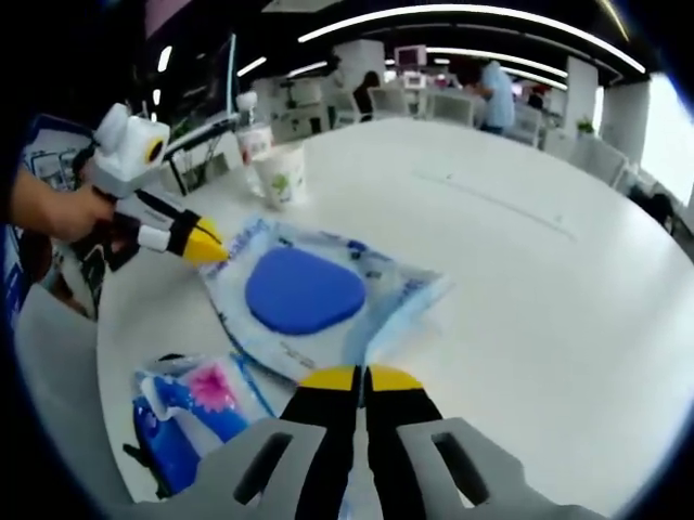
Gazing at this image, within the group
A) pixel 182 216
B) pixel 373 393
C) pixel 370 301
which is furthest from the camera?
pixel 182 216

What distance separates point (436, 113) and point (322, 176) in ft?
7.472

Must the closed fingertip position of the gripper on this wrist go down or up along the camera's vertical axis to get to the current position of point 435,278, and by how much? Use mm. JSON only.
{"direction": "up", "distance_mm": 46}

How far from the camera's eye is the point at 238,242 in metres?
0.220

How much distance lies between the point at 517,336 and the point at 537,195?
1.006 ft

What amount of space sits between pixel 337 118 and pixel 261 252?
3.068 meters

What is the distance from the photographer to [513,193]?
304 mm

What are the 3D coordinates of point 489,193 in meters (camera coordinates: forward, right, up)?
(0.304, 0.207, 0.110)

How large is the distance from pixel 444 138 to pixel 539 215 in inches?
16.69

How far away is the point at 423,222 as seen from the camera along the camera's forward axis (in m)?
0.255

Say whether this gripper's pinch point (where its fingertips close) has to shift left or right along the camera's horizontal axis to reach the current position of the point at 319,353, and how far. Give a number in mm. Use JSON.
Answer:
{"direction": "left", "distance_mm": 35}

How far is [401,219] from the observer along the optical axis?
0.865ft

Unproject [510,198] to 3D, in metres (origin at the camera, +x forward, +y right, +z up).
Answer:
(0.292, 0.239, 0.102)

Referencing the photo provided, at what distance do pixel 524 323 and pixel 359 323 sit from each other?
13.6cm

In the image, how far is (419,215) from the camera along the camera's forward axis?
269 mm

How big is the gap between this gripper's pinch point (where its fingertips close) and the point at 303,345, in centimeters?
4.8

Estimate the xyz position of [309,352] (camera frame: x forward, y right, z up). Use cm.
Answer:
(13.5, -3.0, -5.6)

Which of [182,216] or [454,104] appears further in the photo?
[454,104]

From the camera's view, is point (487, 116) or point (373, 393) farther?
point (487, 116)

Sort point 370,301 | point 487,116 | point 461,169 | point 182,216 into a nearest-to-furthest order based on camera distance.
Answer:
1. point 370,301
2. point 182,216
3. point 461,169
4. point 487,116

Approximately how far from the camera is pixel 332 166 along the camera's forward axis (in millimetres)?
420

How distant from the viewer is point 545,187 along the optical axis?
0.324m

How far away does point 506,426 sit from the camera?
0.096m

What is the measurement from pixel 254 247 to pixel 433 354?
0.631 feet

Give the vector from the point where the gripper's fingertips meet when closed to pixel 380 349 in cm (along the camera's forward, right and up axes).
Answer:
(0.9, 0.3, 0.2)

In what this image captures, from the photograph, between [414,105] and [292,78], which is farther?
[292,78]

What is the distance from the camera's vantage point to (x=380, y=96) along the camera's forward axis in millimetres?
2052
